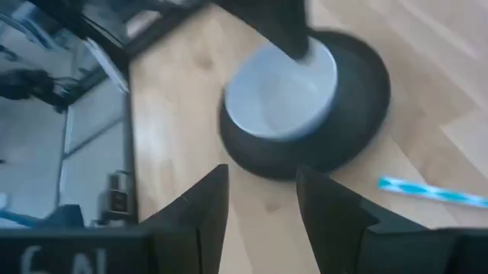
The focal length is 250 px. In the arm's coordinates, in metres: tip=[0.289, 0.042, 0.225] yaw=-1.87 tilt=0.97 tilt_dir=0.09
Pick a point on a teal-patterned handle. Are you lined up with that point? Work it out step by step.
Teal-patterned handle: pixel (393, 185)
Where the gripper would land if lowered straight down: (348, 237)
Error right in the picture ≈ 0.059 m
Error up in the picture ≈ 0.053 m
Picture right, in the arm's axes = (cos(yaw), sin(yaw)) = (cos(-1.87), sin(-1.87)) = (-0.295, -0.956)
Picture up, in the arm's axes = (-sin(yaw), cos(yaw)) = (0.956, -0.295)
Move = error right * picture right + error up * picture up = 0.059 * (-0.295, -0.956) + 0.053 * (0.956, -0.295) = (0.033, -0.072) m
Target = tip + move = (0.289, 0.042) + (0.033, -0.072) = (0.322, -0.030) m
Distance to move = sqrt(0.033^2 + (-0.072)^2) = 0.079 m
Lined up (within 0.02 m)? 0.079 >= 0.02, so no
